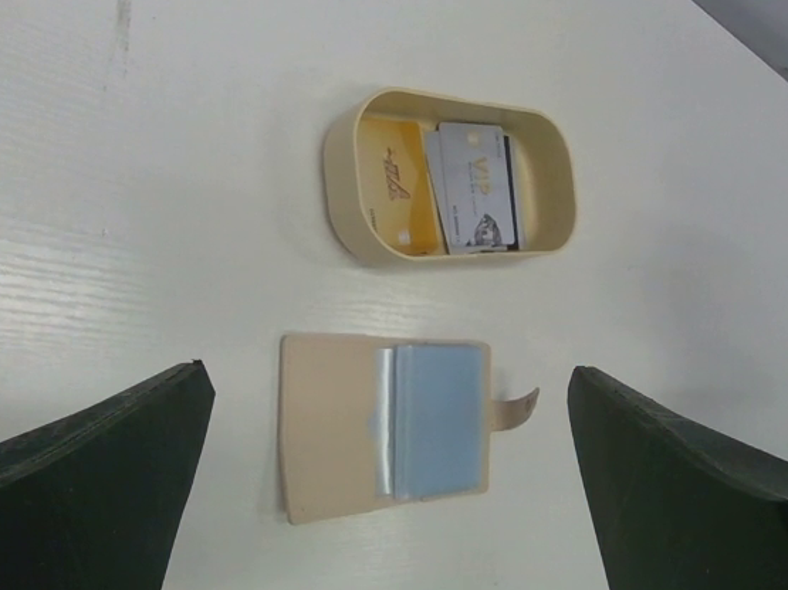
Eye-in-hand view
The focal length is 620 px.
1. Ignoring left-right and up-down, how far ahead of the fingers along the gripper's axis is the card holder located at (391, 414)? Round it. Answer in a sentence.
The approach depth from the fingertips to the card holder located at (391, 414) is about 11 centimetres.
